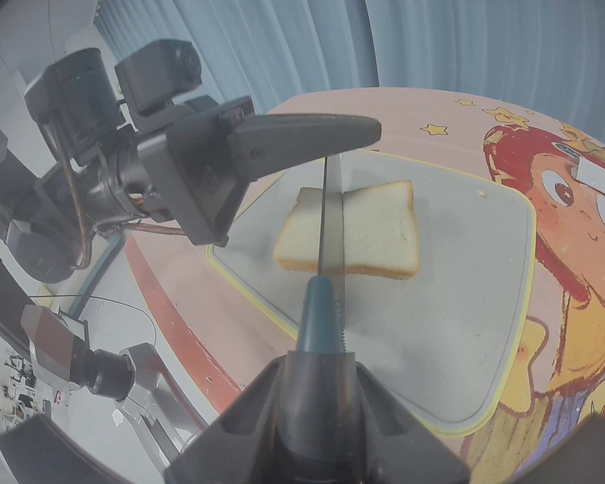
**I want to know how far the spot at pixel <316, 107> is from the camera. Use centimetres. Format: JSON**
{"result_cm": 38.5}

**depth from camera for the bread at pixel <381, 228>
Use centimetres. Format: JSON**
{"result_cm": 13.0}

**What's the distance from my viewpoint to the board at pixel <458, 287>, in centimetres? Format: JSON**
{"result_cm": 9.8}

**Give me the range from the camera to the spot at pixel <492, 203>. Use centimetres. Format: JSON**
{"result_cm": 12.1}

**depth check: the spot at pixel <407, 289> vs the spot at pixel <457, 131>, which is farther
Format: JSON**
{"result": "spot at pixel <457, 131>"}

